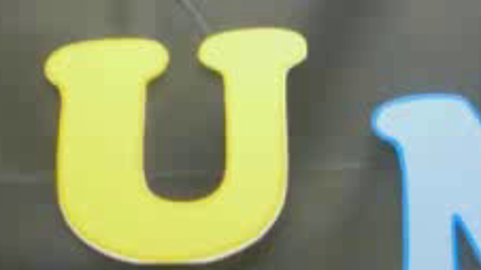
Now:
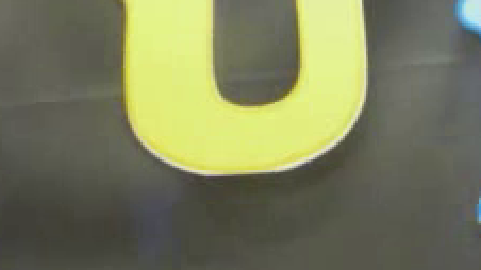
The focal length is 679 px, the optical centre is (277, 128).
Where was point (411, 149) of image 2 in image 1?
[324, 246]
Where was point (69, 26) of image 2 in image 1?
[3, 107]
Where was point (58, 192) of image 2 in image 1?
out of view
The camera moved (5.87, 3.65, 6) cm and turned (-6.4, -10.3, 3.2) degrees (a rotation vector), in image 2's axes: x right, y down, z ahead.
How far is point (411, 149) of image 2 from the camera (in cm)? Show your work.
In image 1: (324, 246)
Lens distortion: too large to triangulate
Depth by eye ≈ 73.3 cm
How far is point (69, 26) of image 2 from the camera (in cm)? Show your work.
In image 1: (3, 107)
Lens distortion: too large to triangulate
Depth by eye ≈ 86.0 cm
